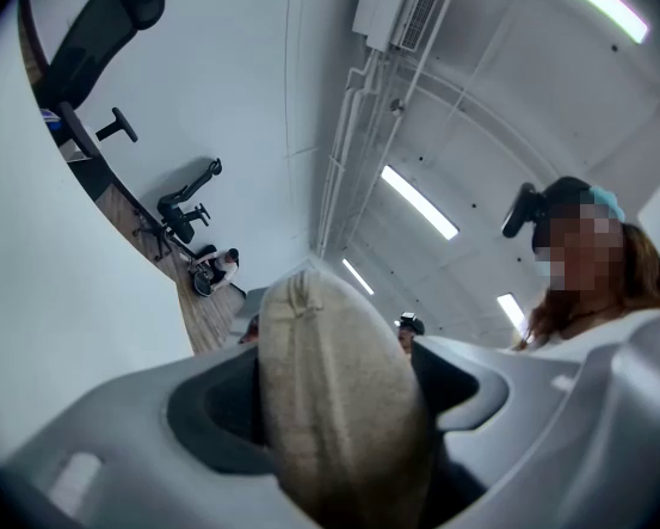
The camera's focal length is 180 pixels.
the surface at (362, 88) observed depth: 1.46 metres
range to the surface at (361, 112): 1.88 metres
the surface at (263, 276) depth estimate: 4.74 metres
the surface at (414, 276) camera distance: 3.95 metres
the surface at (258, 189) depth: 2.48 metres
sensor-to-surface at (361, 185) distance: 3.30 metres
